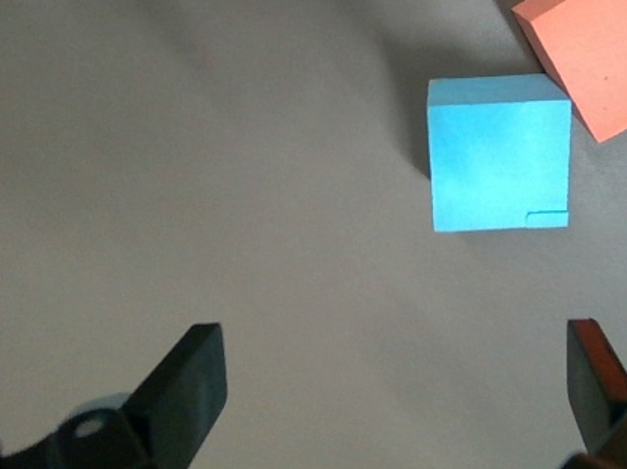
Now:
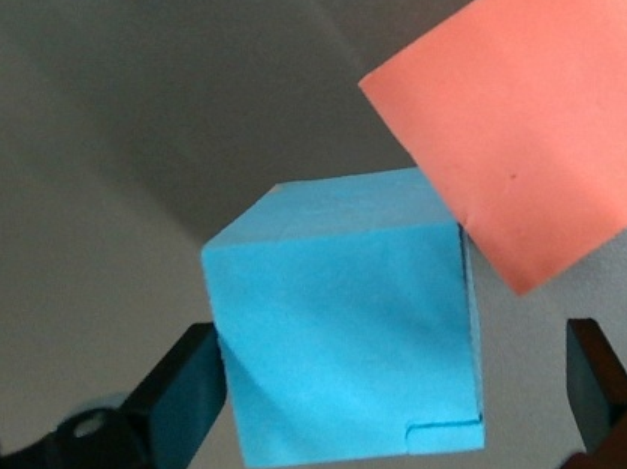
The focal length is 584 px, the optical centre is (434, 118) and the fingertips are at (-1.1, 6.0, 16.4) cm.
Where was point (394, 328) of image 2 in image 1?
[527, 156]
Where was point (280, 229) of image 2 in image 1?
[464, 98]
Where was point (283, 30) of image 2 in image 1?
out of view
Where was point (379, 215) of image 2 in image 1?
[520, 96]
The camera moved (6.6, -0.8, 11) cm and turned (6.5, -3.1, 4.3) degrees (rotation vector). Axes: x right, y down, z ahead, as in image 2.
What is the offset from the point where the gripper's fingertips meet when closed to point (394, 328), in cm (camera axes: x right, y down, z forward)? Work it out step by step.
Match in image 1: (527, 156)
Lens distortion: small
Corrected for the turn = (527, 156) rotated by (-6.5, 3.1, -4.3) degrees = (566, 216)
Parallax in x = 566 - 394 = 172 px
Pixels from centre = 566 - 434 = 132 px
Depth = (focal length × move right - pixels from centre × move ahead) / parallax = (584 × 6.6 - 132 × 11) / 172 = (3854.4 - 1452) / 172 = 2402.4 / 172 = 14.0 cm
Right of the camera = (x - centre x) × depth / focal length = (394 - 434) × 14.0 / 584 = -1.0 cm
Down from the camera = (y - centre y) × depth / focal length = (328 - 118) × 14.0 / 584 = 5.0 cm
Offset = (right, down, depth) - fingertips = (-1.0, 5.0, 14.0) - (-1.1, 6.0, 16.4) = (0.1, -1.0, -2.4) cm
If I closed now, would that point be between the fingertips? maybe
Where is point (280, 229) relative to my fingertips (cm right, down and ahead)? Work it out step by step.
Match in image 1: (464, 98)
Lens distortion: small
Corrected for the turn = (464, 98) rotated by (-6.5, 3.1, -4.3) degrees = (497, 161)
Parallax in x = 497 - 280 = 217 px
Pixels from centre = 497 - 434 = 63 px
Depth = (focal length × move right - pixels from centre × move ahead) / parallax = (584 × 6.6 - 63 × 11) / 217 = (3854.4 - 693) / 217 = 3161.4 / 217 = 14.6 cm
Right of the camera = (x - centre x) × depth / focal length = (280 - 434) × 14.6 / 584 = -3.9 cm
Down from the camera = (y - centre y) × depth / focal length = (229 - 118) × 14.6 / 584 = 2.8 cm
Offset = (right, down, depth) - fingertips = (-3.9, 2.8, 14.6) - (-1.1, 6.0, 16.4) = (-2.8, -3.2, -1.8) cm
If I closed now, would that point be between the fingertips? no
